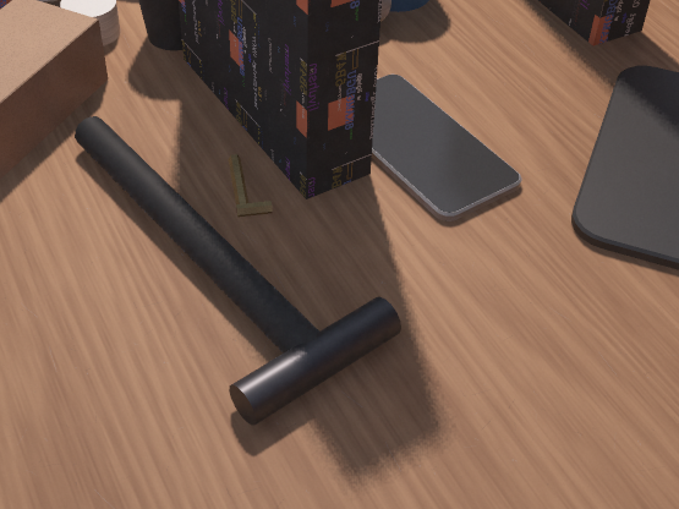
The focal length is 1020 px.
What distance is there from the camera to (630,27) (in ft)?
2.894

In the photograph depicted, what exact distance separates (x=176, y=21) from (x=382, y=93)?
179 mm

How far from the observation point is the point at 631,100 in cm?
80.6

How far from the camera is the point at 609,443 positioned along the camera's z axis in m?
0.592

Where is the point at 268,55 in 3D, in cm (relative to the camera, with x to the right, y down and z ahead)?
(-4.8, -13.5, 69.2)

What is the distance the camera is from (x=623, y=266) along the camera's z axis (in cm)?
69.3

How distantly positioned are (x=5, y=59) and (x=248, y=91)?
0.178 meters

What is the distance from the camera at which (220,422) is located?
1.950 feet

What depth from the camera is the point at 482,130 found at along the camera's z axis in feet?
2.594

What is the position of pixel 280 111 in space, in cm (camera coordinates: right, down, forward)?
(-4.1, -9.9, 71.0)

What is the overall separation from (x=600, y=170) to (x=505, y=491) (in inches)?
10.98

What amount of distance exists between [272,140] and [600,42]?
318mm

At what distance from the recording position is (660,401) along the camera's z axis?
61.4 cm

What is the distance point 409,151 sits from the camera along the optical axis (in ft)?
2.486

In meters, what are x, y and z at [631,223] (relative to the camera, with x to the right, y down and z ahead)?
(0.202, -0.022, 0.708)

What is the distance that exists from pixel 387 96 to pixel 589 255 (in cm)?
21.0

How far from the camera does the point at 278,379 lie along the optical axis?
586mm

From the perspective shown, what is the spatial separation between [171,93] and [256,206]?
6.17 inches
